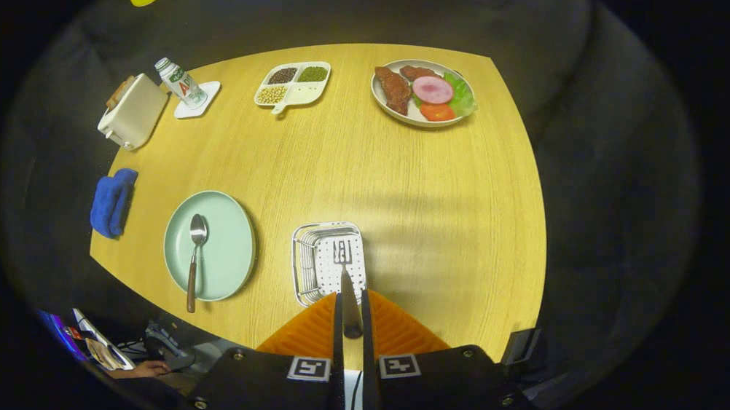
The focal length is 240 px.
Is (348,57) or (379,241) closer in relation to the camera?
(379,241)

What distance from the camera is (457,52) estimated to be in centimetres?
48.6

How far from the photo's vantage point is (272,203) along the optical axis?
0.368 m

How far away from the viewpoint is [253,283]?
1.058 feet

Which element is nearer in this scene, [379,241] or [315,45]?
[379,241]

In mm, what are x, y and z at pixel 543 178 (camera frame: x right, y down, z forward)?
(470, -74, 491)

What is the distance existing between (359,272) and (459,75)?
475 millimetres

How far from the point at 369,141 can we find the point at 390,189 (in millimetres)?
108

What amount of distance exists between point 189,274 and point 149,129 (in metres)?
0.522

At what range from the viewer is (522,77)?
50.6 centimetres

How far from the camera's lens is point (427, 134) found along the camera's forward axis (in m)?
0.398

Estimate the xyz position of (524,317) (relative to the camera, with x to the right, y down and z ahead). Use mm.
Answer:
(261, 205, 276)

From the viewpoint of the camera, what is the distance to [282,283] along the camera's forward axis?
0.322m

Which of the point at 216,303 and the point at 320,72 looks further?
the point at 320,72

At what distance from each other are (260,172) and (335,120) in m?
0.177

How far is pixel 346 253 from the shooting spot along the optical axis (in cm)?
31.9

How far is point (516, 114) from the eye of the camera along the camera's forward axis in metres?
0.409
